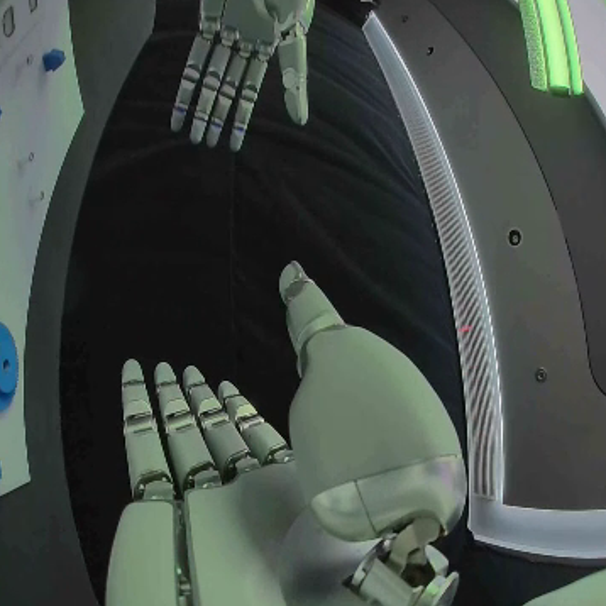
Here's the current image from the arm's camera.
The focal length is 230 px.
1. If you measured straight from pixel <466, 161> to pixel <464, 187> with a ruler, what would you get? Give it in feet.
A straight line from pixel <466, 161> to pixel <464, 187> would be 0.5 feet long.
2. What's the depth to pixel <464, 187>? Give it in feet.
Looking through the camera, pixel <464, 187> is about 4.0 feet away.
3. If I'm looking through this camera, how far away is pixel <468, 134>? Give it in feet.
Pixel <468, 134> sits 3.9 feet from the camera.
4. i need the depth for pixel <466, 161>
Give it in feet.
Pixel <466, 161> is at a depth of 4.0 feet.
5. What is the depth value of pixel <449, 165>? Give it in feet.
From the viewpoint of this photo, pixel <449, 165> is 4.4 feet away.
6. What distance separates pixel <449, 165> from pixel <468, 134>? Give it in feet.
distance from pixel <449, 165> to pixel <468, 134> is roughly 0.7 feet
